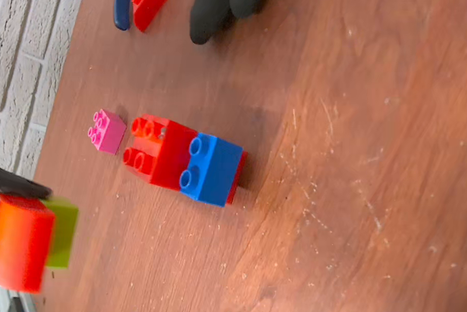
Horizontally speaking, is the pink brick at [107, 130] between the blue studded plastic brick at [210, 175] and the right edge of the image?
No.

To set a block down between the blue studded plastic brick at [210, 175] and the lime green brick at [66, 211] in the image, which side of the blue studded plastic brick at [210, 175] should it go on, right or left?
Left.

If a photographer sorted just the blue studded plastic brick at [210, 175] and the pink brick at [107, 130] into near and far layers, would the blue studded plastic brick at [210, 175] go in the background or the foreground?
The foreground.

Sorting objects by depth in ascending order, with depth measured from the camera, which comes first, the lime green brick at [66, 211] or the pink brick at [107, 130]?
The lime green brick.

